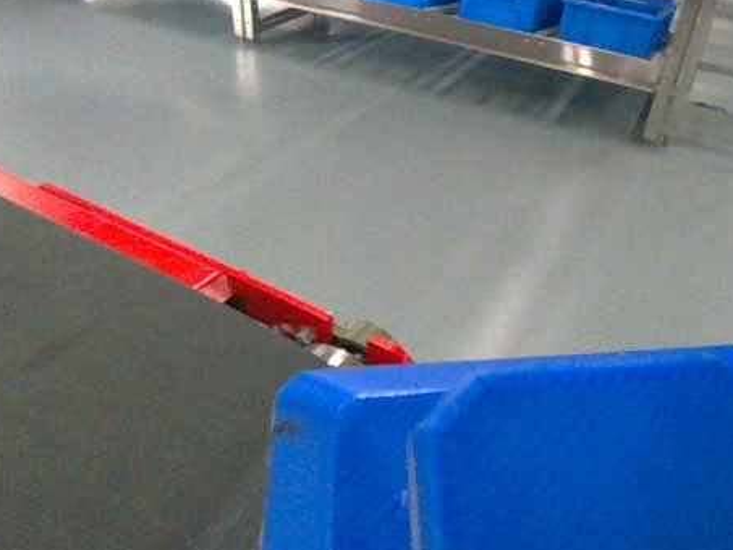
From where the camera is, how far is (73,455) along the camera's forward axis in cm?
38.8

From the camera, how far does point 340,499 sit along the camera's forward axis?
7.4 cm

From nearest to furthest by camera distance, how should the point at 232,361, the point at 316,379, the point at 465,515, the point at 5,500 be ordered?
the point at 465,515
the point at 316,379
the point at 5,500
the point at 232,361

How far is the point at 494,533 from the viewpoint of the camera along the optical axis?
61 mm

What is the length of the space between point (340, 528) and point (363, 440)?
0.034ft

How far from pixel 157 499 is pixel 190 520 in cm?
2.3

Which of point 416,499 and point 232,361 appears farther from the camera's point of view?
point 232,361

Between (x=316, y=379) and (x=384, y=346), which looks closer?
(x=316, y=379)

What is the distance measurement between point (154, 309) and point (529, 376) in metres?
0.453

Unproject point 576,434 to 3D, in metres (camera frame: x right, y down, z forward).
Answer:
(0.022, 0.017, 0.067)

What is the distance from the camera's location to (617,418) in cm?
6.8

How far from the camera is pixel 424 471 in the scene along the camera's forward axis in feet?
0.200

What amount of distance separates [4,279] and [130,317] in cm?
11.1

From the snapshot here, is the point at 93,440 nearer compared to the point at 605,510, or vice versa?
the point at 605,510

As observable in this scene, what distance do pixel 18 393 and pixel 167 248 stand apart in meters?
0.171

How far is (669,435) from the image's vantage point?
0.226 ft

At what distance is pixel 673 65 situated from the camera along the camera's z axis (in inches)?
91.65

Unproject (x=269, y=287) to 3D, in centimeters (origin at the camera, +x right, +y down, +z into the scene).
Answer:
(-7.3, 0.9, 50.6)

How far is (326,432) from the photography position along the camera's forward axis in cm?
8.0

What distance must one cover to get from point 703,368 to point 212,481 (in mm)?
348

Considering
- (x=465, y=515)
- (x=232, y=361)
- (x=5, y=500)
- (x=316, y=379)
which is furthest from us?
(x=232, y=361)

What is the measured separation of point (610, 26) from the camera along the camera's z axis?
2.270 metres

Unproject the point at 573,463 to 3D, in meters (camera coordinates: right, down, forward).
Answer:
(0.022, 0.020, 0.067)
